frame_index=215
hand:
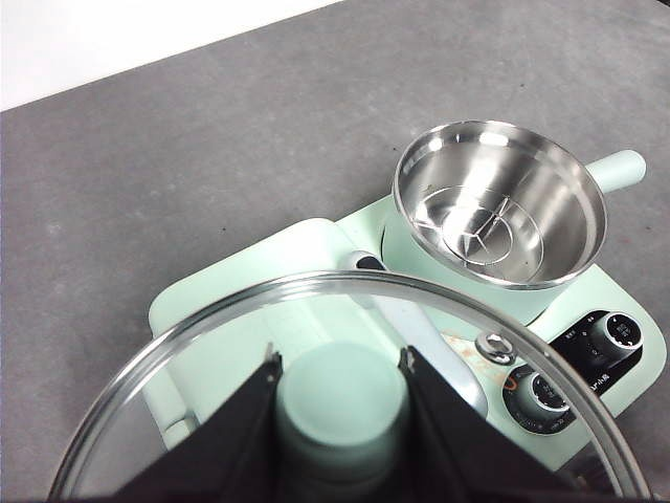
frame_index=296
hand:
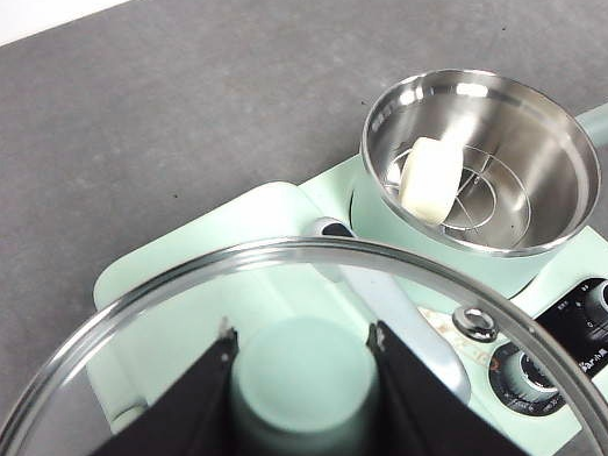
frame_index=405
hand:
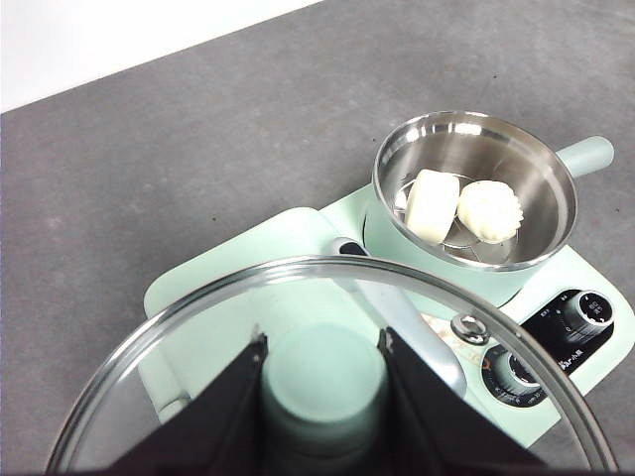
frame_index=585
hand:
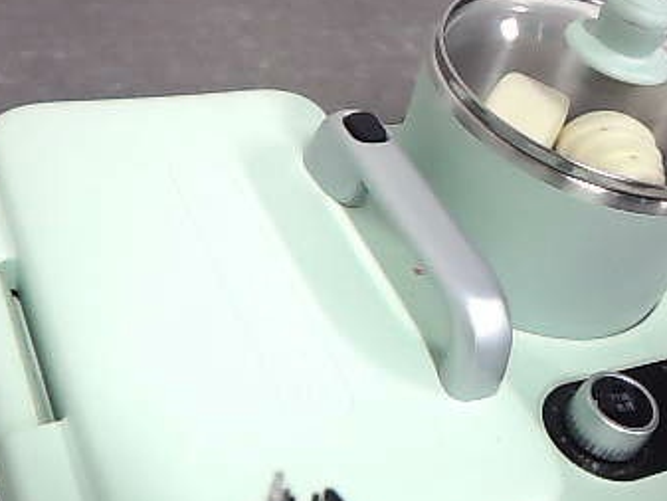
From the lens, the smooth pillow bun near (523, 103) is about 44.1 cm away.
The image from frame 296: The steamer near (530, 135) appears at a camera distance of 38.3 cm.
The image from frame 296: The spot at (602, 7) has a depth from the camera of 68.4 cm.
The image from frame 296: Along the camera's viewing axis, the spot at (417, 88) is 37.3 cm out.
